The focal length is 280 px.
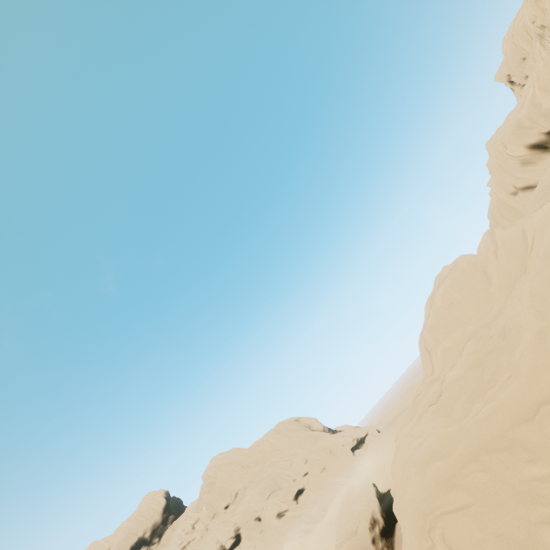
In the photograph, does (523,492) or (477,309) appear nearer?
(523,492)

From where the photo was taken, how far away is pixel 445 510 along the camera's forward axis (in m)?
12.0

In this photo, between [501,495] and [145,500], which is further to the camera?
[145,500]

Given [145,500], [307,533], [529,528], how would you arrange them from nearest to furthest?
[529,528] → [307,533] → [145,500]

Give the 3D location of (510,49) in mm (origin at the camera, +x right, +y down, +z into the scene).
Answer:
(26378, -25225, 30750)

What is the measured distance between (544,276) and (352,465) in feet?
184

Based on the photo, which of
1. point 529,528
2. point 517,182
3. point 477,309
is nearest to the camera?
point 529,528

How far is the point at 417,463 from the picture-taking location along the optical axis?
1420cm

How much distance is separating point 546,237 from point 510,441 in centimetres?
911

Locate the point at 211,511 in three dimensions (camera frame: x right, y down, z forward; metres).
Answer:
(-14.53, 54.48, 63.28)

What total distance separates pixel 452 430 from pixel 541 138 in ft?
83.8

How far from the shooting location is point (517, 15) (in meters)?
30.1

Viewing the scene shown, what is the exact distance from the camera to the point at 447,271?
742 inches

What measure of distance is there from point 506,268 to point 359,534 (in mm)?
33913

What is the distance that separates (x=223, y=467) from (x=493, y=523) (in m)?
75.4

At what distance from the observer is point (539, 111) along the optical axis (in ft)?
74.0

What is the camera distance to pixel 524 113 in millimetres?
23328

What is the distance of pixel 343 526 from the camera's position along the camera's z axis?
111 ft

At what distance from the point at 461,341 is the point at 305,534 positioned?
172 ft

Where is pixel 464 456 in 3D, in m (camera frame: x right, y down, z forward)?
(8.69, 8.34, 12.62)

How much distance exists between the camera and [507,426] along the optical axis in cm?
1206

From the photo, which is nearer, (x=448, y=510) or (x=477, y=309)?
(x=448, y=510)

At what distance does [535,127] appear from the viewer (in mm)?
23031
